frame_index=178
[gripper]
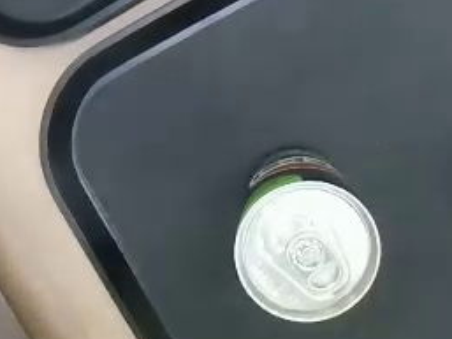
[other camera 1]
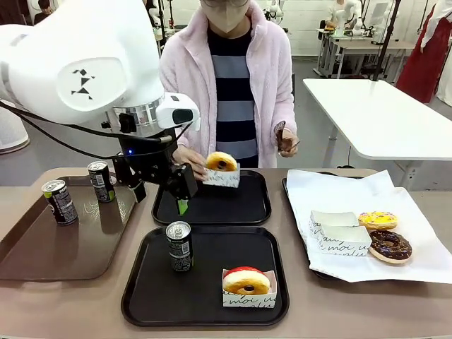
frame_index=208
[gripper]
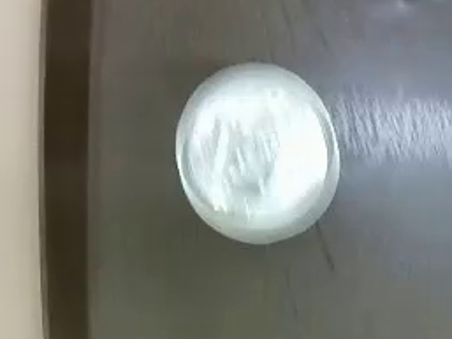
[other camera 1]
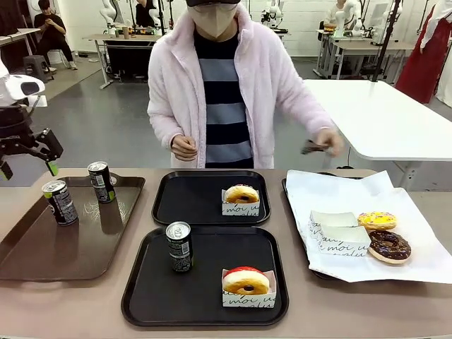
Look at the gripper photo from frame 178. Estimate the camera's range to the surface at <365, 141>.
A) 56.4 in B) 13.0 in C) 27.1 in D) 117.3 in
B
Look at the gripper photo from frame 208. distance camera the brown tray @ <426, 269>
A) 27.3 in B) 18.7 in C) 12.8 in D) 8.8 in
C
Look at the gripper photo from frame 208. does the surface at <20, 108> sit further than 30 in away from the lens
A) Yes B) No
B
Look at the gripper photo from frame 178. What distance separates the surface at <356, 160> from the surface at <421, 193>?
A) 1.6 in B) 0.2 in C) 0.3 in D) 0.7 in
A
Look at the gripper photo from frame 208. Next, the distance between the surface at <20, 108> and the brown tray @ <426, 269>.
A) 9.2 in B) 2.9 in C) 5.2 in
A
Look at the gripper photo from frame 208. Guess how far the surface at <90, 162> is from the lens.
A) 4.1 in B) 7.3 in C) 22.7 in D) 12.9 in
D
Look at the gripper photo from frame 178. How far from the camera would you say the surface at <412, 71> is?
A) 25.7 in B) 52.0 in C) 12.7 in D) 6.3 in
C
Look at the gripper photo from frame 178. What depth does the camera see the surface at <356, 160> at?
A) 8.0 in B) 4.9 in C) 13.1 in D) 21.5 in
C
